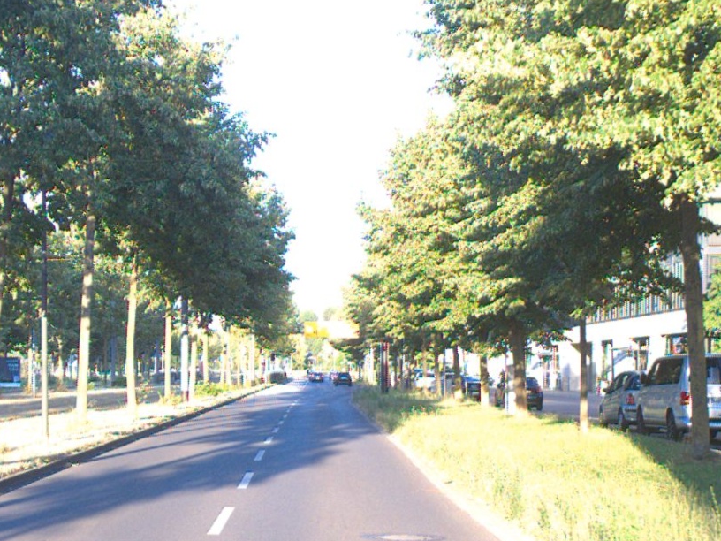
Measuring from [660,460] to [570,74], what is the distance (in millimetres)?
10918

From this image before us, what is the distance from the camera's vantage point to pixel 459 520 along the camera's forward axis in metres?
16.0

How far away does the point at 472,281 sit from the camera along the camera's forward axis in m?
34.6

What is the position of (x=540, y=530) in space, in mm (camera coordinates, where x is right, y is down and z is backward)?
(1717, 2366, -13513)

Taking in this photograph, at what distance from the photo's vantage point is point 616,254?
1067 inches

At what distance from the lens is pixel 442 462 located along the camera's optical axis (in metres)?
24.0

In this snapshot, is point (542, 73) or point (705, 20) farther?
point (542, 73)

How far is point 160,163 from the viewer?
34044mm

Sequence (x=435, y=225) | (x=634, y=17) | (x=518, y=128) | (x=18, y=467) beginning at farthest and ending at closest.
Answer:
(x=435, y=225)
(x=518, y=128)
(x=18, y=467)
(x=634, y=17)

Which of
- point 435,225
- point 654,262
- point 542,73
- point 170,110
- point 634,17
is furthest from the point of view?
point 435,225

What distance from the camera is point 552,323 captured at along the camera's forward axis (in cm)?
4133

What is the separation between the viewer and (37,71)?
23.8 meters

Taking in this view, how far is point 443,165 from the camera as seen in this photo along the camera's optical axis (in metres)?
40.6

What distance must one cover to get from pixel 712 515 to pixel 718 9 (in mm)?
4969

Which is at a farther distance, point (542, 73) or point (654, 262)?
point (654, 262)

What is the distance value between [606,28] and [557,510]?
4.80 meters

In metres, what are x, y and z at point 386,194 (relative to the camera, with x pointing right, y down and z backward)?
(0.79, -2.21, -44.15)

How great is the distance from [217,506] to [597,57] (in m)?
6.61

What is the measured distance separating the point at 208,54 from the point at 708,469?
17608 mm

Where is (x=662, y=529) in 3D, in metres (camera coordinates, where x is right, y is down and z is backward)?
(2.78, 2.27, -13.07)

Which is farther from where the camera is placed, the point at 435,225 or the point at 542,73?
the point at 435,225

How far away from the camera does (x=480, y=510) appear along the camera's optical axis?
17.1 m

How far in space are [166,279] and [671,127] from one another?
33063 mm
